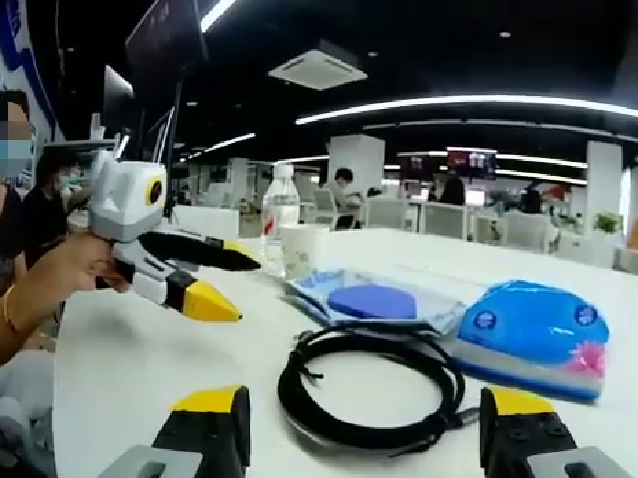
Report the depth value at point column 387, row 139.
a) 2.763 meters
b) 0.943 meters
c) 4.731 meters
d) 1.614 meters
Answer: c
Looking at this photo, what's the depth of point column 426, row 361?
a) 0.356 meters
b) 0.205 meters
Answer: b
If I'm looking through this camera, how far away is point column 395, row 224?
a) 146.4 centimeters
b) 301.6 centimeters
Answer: b
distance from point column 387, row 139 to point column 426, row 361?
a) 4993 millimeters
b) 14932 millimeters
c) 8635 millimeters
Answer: a
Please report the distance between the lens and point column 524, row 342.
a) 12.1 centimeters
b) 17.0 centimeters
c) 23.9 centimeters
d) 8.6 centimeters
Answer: b
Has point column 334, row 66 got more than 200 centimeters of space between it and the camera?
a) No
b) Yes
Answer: b
